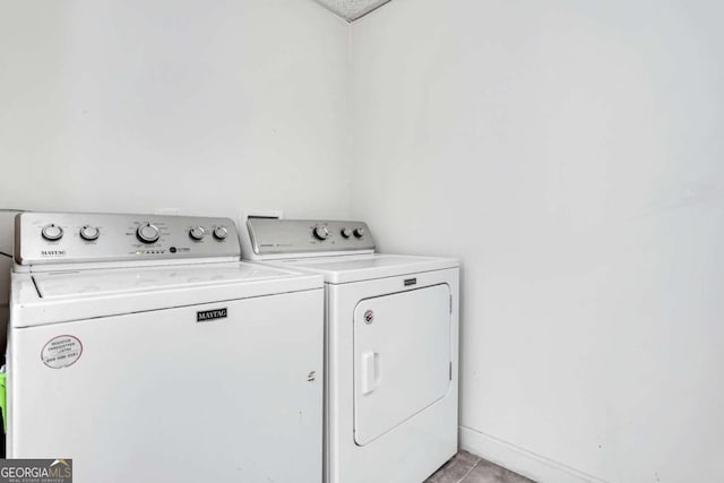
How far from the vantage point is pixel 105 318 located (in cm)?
71

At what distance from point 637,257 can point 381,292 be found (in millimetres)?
889

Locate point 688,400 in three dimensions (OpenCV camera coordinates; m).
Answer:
(1.04, 0.51, 1.14)

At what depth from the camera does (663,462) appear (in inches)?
46.4

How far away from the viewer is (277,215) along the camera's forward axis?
1.86 metres

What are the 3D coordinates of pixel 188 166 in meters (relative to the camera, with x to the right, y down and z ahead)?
(-0.76, -0.33, 1.57)

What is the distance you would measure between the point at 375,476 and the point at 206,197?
132cm

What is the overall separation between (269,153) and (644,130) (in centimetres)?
157

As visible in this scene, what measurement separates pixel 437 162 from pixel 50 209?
5.22 ft

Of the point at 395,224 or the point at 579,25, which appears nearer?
the point at 579,25

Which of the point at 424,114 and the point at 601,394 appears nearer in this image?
the point at 601,394

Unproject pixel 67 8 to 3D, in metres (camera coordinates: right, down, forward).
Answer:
(-1.06, -0.84, 1.29)

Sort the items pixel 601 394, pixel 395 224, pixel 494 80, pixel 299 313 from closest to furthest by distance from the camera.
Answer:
pixel 299 313 < pixel 601 394 < pixel 494 80 < pixel 395 224

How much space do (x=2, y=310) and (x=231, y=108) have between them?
116 cm

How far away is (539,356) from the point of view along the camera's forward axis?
1.45 metres

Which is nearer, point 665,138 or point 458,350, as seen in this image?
point 665,138

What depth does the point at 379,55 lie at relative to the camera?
205cm

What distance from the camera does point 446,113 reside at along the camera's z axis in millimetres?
1739

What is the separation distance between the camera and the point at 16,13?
121 cm

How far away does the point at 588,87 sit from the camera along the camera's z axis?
1321 millimetres

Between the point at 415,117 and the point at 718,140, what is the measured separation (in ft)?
3.84

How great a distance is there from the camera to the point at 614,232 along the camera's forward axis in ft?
4.16

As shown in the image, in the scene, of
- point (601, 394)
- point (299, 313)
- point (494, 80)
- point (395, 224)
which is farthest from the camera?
point (395, 224)
